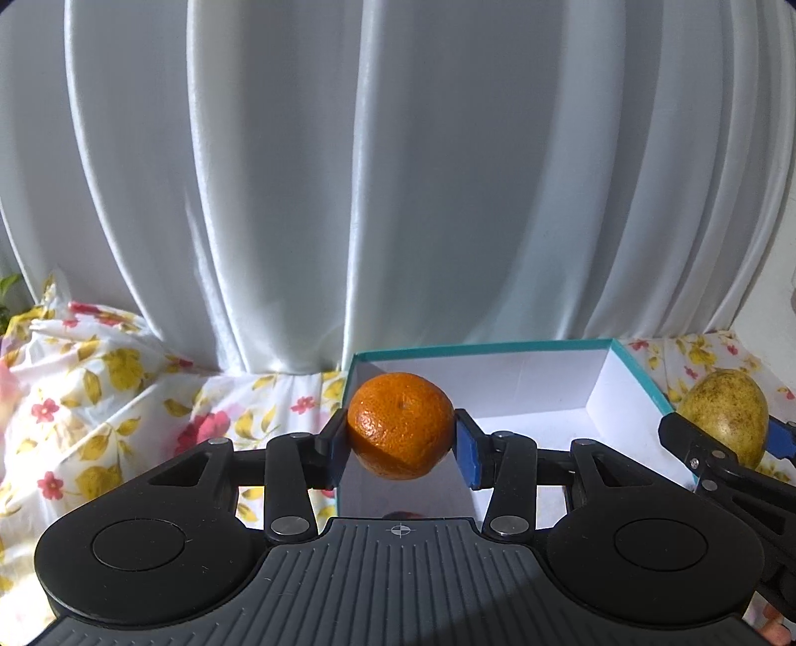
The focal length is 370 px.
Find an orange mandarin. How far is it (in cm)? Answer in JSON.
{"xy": [401, 425], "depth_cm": 12.0}
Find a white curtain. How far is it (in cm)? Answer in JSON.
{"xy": [398, 174], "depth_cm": 33.2}
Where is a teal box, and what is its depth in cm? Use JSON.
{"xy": [638, 374], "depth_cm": 31.5}
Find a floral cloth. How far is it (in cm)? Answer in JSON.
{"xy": [100, 398], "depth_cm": 32.2}
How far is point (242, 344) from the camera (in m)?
0.446
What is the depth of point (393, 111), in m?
0.292
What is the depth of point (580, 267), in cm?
42.4
